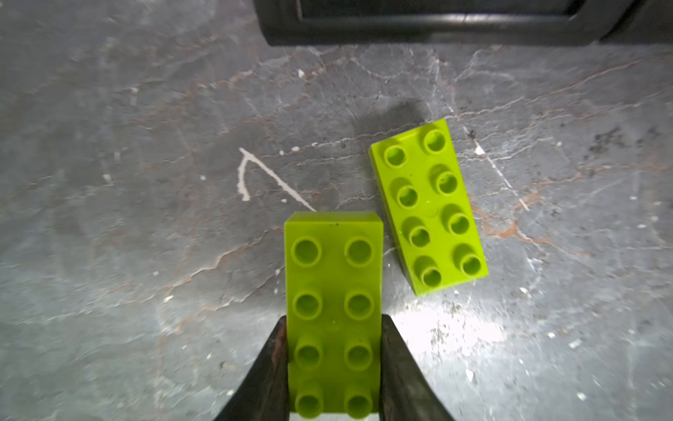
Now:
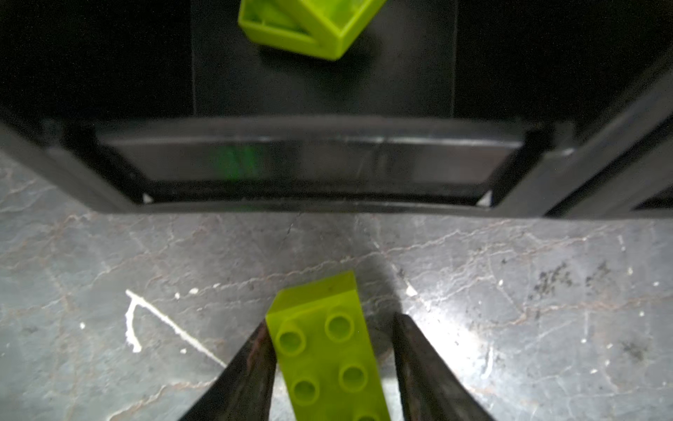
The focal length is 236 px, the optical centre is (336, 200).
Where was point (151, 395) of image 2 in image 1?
[255, 238]
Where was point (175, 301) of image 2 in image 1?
[280, 157]
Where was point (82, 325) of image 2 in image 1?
[203, 177]
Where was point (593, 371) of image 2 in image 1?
[641, 225]
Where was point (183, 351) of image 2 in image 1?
[284, 200]
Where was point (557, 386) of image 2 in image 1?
[607, 239]
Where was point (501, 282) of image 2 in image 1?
[559, 143]
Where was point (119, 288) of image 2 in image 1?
[234, 146]
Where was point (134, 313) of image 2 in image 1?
[246, 167]
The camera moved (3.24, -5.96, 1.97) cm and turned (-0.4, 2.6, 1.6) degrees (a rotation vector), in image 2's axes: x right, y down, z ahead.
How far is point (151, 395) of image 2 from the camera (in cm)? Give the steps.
In image 1: (255, 238)
Lens distortion: small, but non-square pixels can throw off triangulation
Depth by eye ≈ 10.1 cm
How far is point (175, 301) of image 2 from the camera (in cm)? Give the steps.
In image 1: (280, 157)
Lens distortion: small
Corrected for the turn = (280, 157) rotated by (0.4, -2.6, -1.6) degrees = (267, 157)
Disparity in y = 157 - 301 = -144 px
Pixels from centre = 157 - 200 = -43 px
Depth = (focal length * move down - pixels from centre * move ahead) / disparity = (236 * (-5.96) - (-43) * 1.97) / (-144) = (-1406.56 - (-84.71)) / (-144) = -1321.85 / (-144) = 9.2 cm
